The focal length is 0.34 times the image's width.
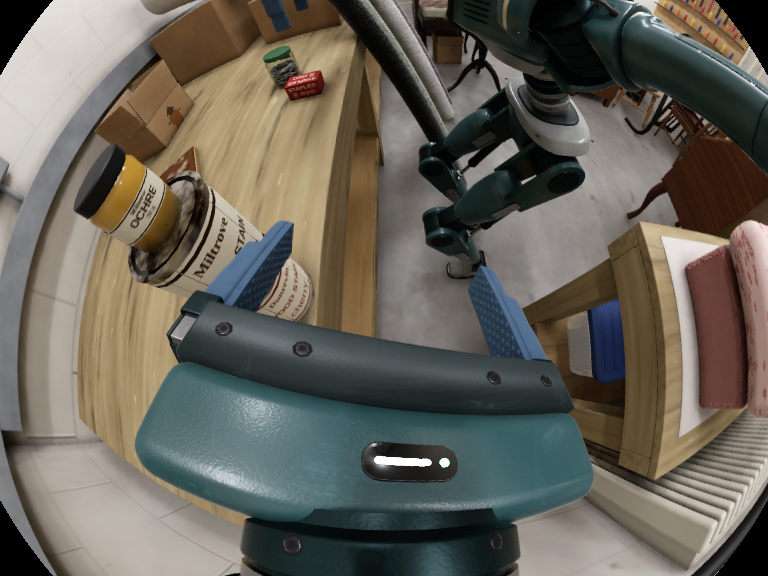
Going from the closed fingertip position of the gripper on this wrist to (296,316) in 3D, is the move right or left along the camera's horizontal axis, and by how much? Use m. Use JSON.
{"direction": "left", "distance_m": 0.107}

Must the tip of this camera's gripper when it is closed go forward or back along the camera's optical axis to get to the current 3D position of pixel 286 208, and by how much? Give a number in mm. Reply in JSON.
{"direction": "forward", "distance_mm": 223}

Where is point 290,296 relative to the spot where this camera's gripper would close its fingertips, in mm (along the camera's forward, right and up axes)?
(119, -102, -27)

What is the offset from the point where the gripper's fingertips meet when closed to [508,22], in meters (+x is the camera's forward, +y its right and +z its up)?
(0.001, 0.128, 0.260)

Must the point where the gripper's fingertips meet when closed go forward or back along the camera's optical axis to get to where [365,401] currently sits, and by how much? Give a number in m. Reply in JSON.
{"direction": "back", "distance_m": 0.099}

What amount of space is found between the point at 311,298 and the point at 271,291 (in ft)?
0.302

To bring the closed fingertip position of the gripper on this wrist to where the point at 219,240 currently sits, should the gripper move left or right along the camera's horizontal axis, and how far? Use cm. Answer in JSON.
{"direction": "left", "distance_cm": 11.3}

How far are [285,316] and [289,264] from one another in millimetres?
61

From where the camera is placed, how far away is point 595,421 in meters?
0.463

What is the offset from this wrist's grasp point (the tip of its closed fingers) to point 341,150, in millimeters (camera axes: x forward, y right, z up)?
(294, -81, 240)

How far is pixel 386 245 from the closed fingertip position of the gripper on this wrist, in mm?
1152

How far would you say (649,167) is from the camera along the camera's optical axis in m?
1.242

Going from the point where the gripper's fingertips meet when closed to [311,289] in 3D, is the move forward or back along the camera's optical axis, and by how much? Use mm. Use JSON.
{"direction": "forward", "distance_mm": 172}

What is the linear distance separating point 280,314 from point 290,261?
0.059m

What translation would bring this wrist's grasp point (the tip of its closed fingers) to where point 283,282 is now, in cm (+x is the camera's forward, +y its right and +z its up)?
(9.9, -10.2, -1.2)

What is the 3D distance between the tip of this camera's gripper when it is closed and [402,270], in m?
1.097

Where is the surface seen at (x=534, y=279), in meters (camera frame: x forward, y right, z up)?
(1.154, 0.738, 0.042)

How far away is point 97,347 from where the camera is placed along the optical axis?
368mm

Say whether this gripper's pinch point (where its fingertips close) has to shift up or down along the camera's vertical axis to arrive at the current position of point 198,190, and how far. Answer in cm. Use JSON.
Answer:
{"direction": "up", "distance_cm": 4.6}

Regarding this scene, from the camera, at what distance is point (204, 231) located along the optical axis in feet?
0.454
